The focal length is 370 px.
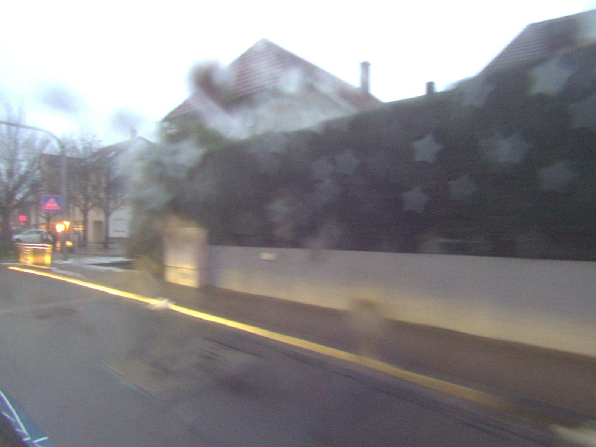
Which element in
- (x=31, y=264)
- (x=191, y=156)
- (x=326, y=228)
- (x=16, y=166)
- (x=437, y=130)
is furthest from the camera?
(x=16, y=166)

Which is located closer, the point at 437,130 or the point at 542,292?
the point at 542,292

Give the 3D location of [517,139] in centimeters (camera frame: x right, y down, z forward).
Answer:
(242, -90, 404)

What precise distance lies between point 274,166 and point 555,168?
4.46 meters

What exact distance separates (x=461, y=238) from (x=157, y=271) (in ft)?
27.4

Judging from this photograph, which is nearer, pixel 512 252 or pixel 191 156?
pixel 512 252

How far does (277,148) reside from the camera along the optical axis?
7015 mm

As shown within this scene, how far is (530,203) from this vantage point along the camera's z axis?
405cm

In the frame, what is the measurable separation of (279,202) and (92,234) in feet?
155

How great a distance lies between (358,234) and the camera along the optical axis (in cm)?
583

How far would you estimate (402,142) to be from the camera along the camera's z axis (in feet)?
16.5

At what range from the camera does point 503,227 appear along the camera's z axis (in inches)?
168

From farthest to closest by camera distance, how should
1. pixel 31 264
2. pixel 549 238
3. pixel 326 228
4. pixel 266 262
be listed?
pixel 31 264, pixel 266 262, pixel 326 228, pixel 549 238

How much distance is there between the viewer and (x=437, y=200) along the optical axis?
4824mm

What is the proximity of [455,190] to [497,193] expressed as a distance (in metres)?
0.52

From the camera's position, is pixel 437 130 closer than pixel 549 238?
No

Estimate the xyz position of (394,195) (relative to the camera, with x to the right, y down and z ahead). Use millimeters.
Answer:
(1377, -390, 5260)

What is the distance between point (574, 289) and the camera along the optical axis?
150 inches

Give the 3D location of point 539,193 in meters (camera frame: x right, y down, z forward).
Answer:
(2.62, -0.32, 3.98)

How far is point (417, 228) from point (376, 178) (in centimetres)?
93

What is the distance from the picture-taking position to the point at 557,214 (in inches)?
152

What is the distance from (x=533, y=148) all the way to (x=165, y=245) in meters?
8.71

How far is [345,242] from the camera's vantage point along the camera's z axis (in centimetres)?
604
